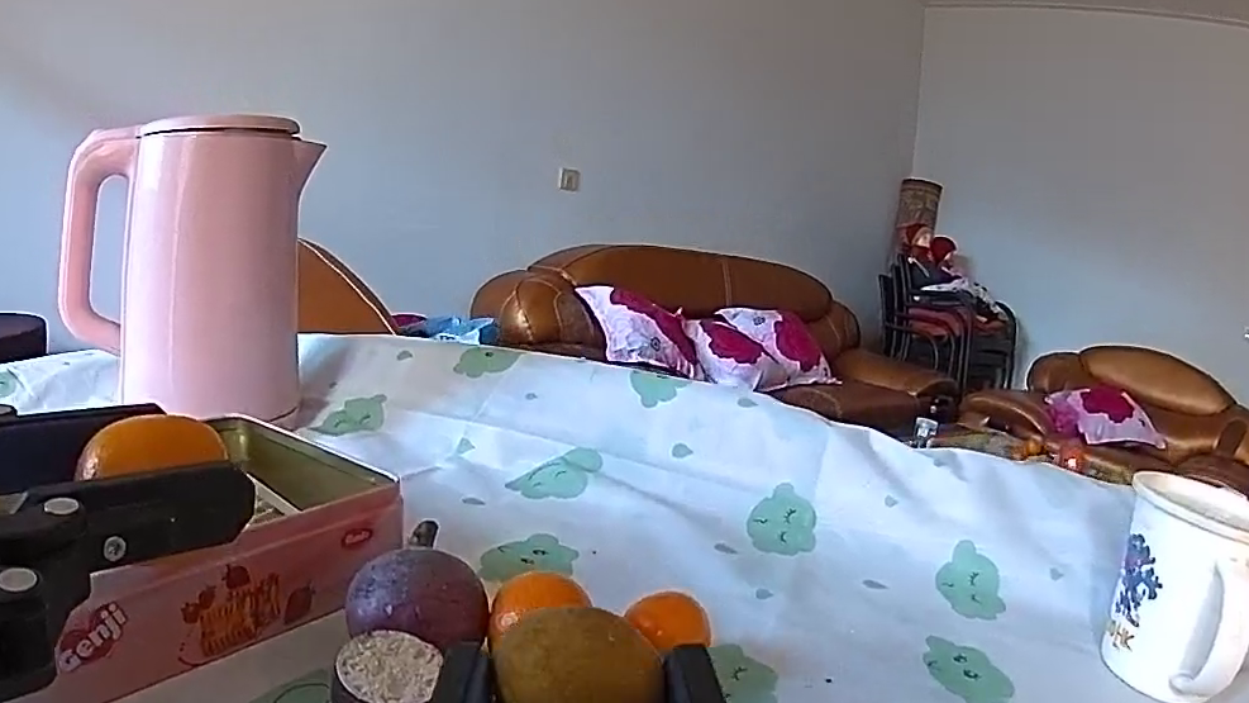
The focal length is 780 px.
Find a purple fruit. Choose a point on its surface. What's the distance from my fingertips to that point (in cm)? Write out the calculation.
Where the fingertips would meet: at (576, 680), depth ≈ 12.9 cm
Purple fruit: at (409, 590), depth ≈ 25.5 cm
Ahead = object depth - fingertip depth = 25.5 - 12.9 = 12.6 cm
Right of the fingertips ≈ -5.5 cm
Down from the fingertips ≈ 0.5 cm
Distance = √(ahead² + right² + down²) = √(12.6² + (-5.5)² + 0.5²) = 13.8 cm
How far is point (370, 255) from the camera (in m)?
2.662
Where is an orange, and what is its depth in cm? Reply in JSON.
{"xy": [134, 442], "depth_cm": 15.4}
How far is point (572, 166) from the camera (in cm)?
301.6
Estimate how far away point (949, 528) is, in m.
0.427
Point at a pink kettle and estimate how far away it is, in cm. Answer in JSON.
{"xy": [213, 190], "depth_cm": 45.3}
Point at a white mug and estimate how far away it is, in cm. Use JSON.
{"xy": [1204, 551], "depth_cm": 26.4}
